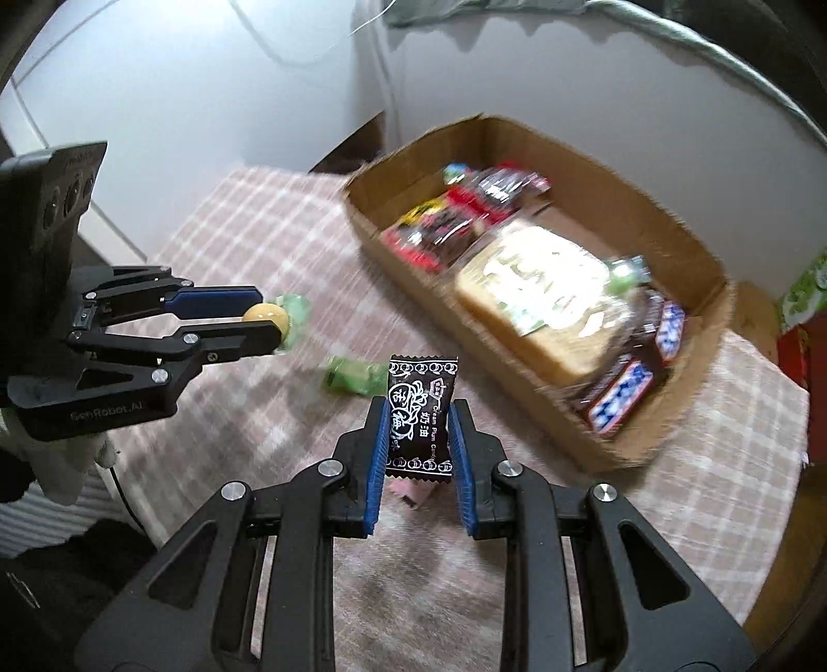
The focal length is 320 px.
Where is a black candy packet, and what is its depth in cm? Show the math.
Pixel: (420, 383)
Endpoints: (416, 479), (423, 357)
Span in the image = √((423 − 416)² + (479 − 357)²) = 122 px
Real span ≈ 4.8 cm
Distance = focal length × real span / span in the image = 320 × 4.8 / 122 = 12.6 cm
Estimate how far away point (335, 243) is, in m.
0.27
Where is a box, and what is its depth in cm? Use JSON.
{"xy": [598, 211], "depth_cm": 21.6}
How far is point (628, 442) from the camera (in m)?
0.13
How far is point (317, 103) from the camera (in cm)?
49.0
